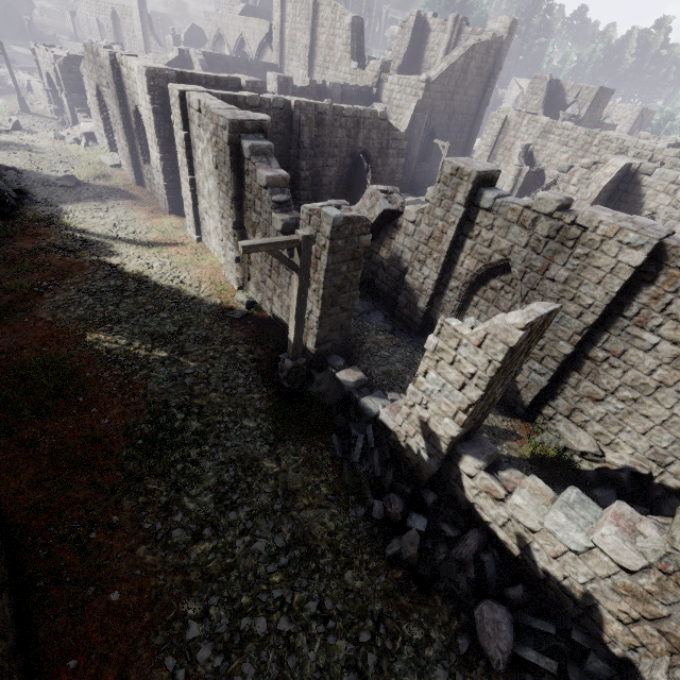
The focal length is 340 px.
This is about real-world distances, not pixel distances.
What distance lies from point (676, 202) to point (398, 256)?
1522cm

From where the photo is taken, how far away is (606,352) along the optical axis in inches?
346

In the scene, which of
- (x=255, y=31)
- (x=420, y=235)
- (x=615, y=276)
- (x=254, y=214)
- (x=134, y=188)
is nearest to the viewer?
(x=615, y=276)

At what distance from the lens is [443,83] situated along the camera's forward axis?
27234 millimetres

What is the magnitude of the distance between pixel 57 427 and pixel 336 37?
37094 millimetres

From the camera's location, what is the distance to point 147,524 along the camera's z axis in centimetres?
662

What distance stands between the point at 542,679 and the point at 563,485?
4659 mm

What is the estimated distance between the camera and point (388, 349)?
12508 millimetres

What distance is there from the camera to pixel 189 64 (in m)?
30.9

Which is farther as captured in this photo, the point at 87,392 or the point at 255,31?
the point at 255,31

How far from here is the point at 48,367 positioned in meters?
9.12

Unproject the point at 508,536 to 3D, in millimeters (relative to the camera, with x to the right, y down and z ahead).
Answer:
(3297, 3838, 6656)

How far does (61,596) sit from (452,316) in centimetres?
1209

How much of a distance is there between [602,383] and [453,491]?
206 inches

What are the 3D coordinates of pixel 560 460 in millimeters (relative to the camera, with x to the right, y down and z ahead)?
(6079, 3325, 9375)

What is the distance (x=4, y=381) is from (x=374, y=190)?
12.7 meters

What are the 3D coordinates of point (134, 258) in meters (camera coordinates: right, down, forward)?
(-8.61, -3.40, 14.23)

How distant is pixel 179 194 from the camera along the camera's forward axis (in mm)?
18203

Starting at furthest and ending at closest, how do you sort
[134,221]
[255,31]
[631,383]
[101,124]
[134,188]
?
[255,31] > [101,124] > [134,188] > [134,221] > [631,383]

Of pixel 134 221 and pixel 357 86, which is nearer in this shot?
pixel 134 221

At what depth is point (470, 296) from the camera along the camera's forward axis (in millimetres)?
11773

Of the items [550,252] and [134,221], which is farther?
[134,221]

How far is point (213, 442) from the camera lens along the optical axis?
27.1ft
